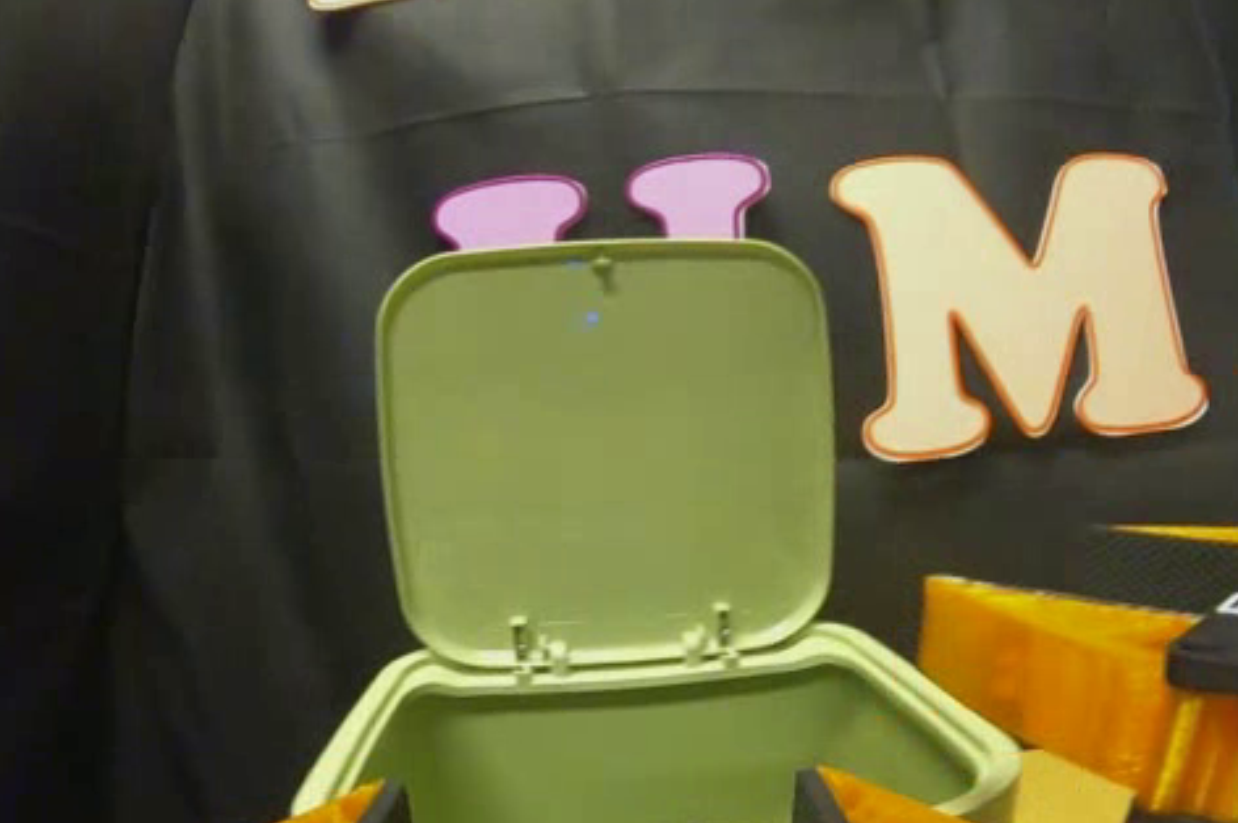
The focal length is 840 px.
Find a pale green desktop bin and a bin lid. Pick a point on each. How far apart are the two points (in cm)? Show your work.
Pale green desktop bin: at (609, 714), depth ≈ 35.3 cm
Bin lid: at (609, 391), depth ≈ 34.7 cm
Offset across the image ≈ 16.4 cm
Depth offset = 35.3 - 34.7 = 0.6 cm
Total distance = √(offset across the image² + depth offset²) = √(16.4² + 0.6²) = 16.4 cm
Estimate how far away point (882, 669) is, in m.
0.307
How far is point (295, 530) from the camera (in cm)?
83.1
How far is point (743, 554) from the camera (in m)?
0.366
